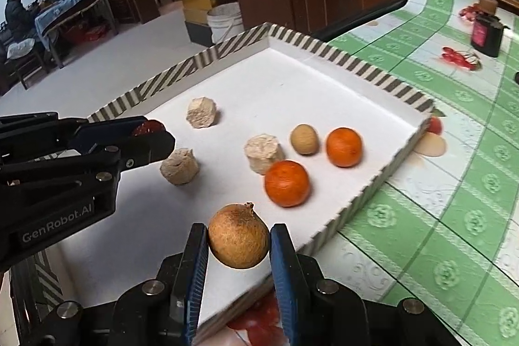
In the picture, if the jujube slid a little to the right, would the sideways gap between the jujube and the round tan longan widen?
no

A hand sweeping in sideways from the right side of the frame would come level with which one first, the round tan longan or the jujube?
the round tan longan

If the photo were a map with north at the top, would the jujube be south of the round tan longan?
no

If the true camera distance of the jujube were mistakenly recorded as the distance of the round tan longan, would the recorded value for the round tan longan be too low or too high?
too high

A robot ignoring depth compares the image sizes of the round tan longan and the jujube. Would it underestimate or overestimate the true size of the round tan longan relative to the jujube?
overestimate

